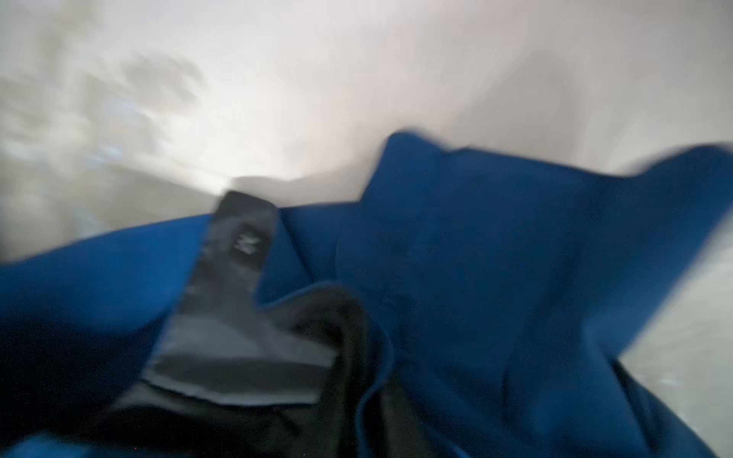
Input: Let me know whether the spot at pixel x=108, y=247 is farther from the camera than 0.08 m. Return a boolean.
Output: True
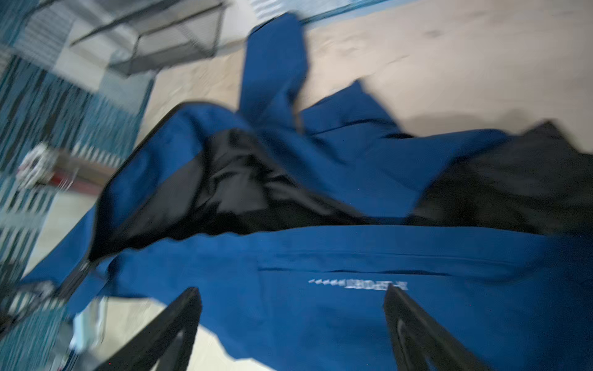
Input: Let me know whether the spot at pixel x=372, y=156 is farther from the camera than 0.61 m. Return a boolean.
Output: False
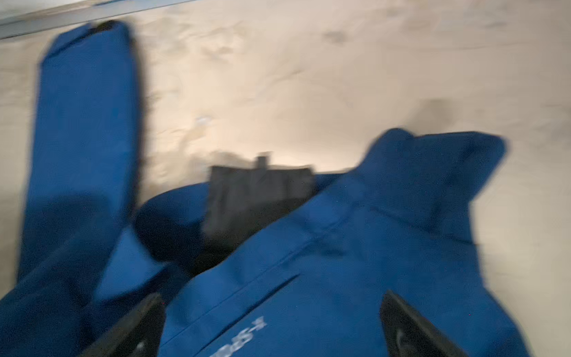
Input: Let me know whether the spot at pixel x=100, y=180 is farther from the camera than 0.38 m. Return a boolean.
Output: False
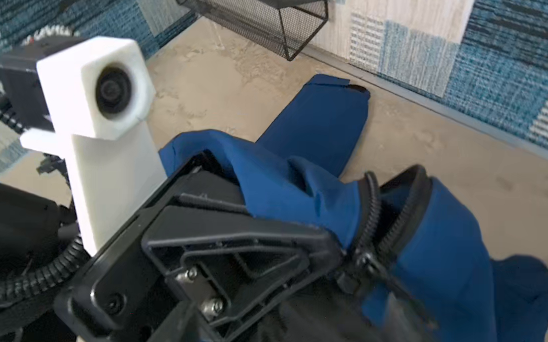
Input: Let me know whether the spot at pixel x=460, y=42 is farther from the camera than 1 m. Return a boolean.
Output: False
